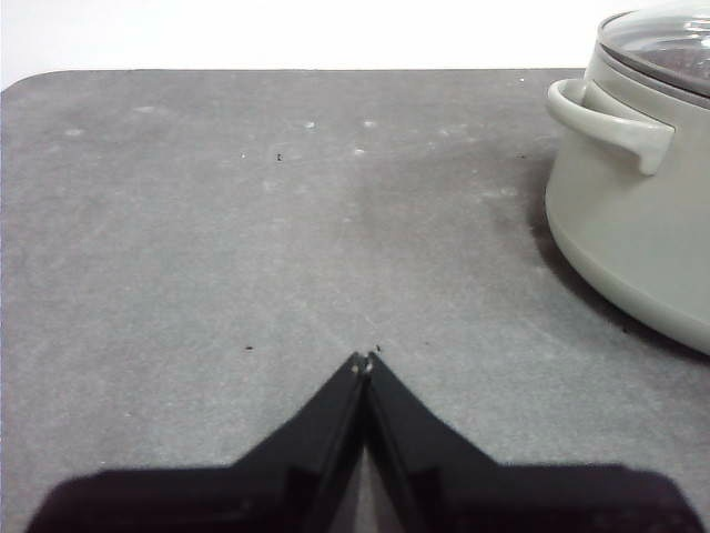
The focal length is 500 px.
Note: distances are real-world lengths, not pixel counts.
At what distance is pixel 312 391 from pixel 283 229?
155 millimetres

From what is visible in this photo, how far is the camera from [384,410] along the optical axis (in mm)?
97

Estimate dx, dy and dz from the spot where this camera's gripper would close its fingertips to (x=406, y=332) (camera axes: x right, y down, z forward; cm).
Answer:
(2.5, 1.1, 16.1)

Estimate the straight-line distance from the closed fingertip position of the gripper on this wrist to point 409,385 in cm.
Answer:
13.8

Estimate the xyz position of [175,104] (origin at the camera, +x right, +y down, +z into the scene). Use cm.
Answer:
(-21.4, -18.5, 57.8)

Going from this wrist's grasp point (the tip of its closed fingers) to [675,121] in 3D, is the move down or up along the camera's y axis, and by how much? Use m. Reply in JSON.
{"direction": "up", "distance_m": 0.093}

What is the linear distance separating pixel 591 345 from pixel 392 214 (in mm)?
176

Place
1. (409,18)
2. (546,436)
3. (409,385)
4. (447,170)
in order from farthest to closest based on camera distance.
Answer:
(409,18) → (447,170) → (409,385) → (546,436)

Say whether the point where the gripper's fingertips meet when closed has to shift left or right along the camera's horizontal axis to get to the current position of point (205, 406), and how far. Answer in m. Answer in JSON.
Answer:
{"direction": "left", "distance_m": 0.078}

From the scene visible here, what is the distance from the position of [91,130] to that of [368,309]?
383 mm

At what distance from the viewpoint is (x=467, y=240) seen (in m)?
0.37

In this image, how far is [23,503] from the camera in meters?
0.21

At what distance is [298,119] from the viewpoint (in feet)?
1.81

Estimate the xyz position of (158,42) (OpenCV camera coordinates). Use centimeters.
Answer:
(-27.0, -29.5, 66.6)

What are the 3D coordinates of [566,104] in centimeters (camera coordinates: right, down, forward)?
(10.2, -8.1, 25.4)

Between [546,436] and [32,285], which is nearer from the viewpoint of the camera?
[546,436]

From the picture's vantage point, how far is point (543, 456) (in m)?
0.23

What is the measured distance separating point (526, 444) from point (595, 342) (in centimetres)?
8.7

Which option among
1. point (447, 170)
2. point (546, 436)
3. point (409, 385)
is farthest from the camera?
point (447, 170)

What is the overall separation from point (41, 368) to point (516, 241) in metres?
0.31

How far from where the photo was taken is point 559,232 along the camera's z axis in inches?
12.90

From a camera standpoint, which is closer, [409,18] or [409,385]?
[409,385]

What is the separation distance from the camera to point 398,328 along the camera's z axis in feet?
0.97

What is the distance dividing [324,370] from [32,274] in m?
0.21

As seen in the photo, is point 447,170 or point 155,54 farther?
point 155,54

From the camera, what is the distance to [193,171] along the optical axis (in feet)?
1.47

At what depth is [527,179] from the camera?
44.9 cm
